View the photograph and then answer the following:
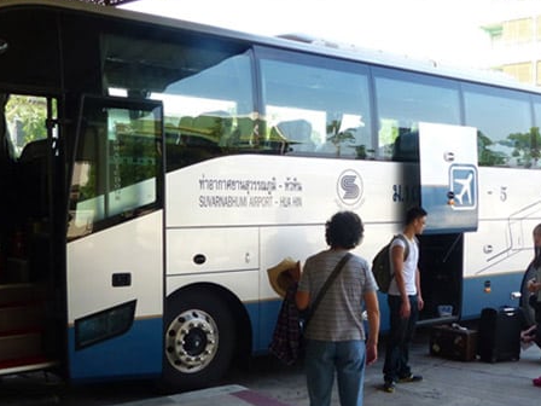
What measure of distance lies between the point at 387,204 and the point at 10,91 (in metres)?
4.39

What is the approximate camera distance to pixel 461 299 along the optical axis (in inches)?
339

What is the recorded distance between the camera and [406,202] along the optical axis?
25.9 feet

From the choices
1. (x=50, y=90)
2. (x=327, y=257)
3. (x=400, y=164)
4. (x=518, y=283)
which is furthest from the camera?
(x=518, y=283)

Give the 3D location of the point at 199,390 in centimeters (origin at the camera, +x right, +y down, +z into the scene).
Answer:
(-64, 170, 587)

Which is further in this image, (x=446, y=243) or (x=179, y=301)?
(x=446, y=243)

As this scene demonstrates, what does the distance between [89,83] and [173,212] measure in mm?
1351

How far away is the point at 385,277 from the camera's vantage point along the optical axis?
6533 mm

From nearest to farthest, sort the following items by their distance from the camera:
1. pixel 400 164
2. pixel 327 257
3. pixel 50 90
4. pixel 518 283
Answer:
pixel 327 257 → pixel 50 90 → pixel 400 164 → pixel 518 283

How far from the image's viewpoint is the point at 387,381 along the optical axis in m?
6.45

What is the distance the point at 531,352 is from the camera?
27.7 ft

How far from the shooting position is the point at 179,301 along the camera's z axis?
239 inches

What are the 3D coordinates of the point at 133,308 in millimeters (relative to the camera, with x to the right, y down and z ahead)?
(-1197, 923, 5641)

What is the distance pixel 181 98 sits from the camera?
6.06 m

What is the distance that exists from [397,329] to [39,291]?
11.2 feet

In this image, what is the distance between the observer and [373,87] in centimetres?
769

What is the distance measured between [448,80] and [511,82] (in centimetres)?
155

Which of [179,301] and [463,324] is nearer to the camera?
[179,301]

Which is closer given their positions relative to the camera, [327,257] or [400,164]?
[327,257]

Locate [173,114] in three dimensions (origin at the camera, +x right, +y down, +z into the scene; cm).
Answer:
(-90, -82, 599)

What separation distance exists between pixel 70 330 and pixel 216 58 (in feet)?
9.52

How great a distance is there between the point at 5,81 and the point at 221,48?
7.07ft

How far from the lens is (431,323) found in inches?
333
